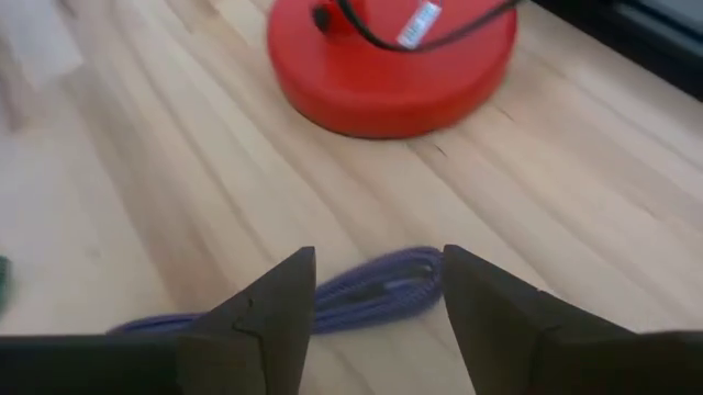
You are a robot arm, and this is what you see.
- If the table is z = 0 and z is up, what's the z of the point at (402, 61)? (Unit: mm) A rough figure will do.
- 27 millimetres
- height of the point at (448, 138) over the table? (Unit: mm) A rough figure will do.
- 0 millimetres
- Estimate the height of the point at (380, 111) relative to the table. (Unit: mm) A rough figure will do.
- 20 millimetres
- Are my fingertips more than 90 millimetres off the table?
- no
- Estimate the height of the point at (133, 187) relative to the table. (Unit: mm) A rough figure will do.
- 0 millimetres
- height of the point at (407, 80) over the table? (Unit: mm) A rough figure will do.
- 26 millimetres
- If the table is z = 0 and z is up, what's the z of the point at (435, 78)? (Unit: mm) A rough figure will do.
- 26 millimetres
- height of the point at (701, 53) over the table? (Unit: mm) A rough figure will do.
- 16 millimetres
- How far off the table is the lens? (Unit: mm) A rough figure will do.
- 172 millimetres
